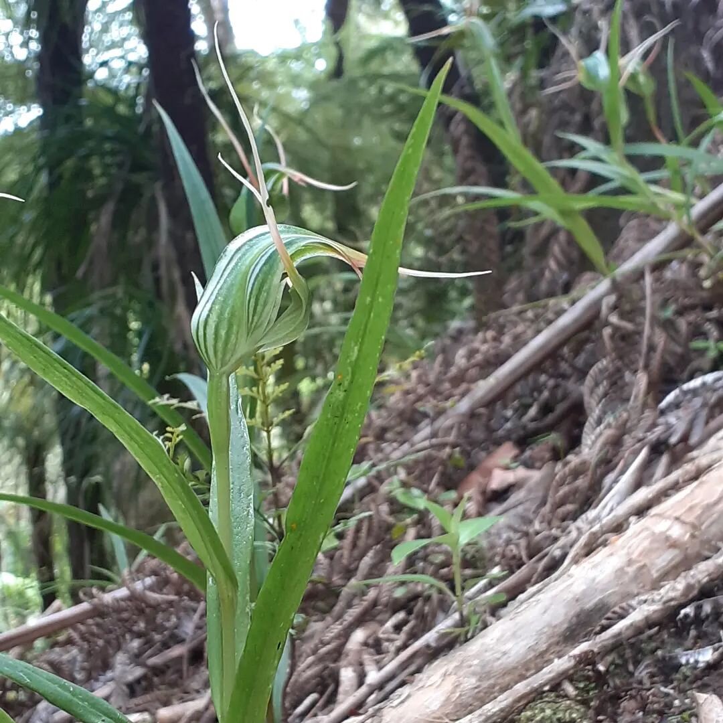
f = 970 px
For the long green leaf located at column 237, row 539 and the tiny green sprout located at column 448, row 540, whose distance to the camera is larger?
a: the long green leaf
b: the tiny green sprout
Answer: b
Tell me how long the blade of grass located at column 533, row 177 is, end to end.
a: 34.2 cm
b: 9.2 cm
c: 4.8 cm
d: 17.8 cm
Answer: d
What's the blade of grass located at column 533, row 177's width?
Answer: 1.4 cm
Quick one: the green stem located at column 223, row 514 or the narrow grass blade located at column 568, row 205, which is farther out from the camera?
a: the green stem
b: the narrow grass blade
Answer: b
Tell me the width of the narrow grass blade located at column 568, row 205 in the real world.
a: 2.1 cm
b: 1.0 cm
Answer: b
